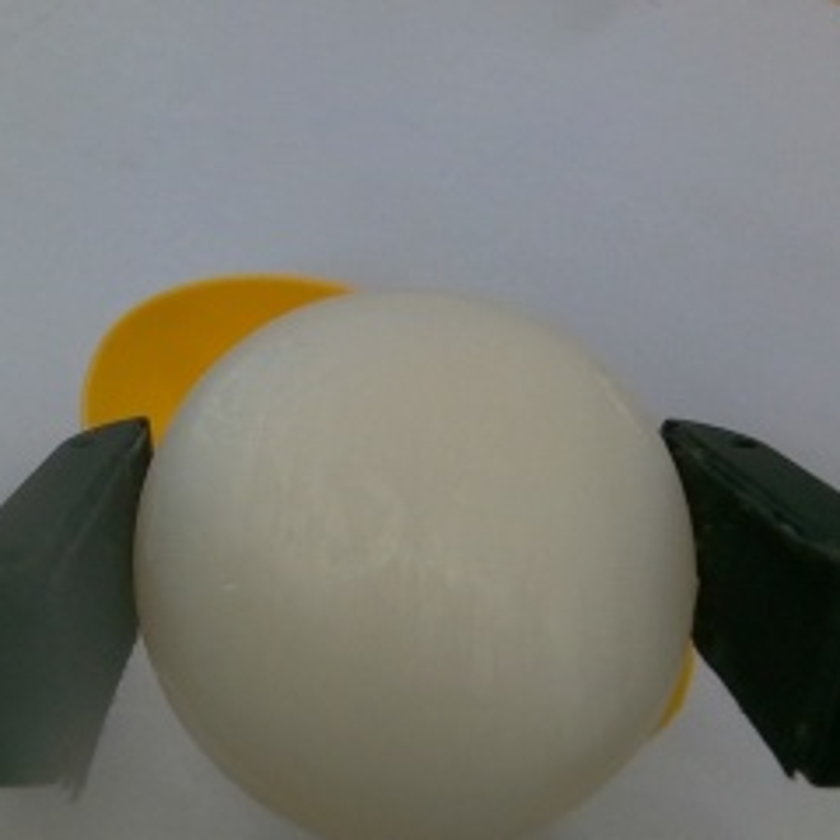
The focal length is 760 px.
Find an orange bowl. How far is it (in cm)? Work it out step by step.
Location: (176, 341)
Edges: (83, 423), (273, 274)
Span in the image = √((273 - 83)² + (423 - 274)²) = 241 px
True span ≈ 5.1 cm
Depth = focal length × true span / span in the image = 760 × 5.1 / 241 = 16.1 cm
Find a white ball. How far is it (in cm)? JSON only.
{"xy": [411, 565], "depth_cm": 6.7}
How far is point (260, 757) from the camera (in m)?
0.070
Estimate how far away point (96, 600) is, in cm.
7.5
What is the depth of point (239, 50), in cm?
28.2
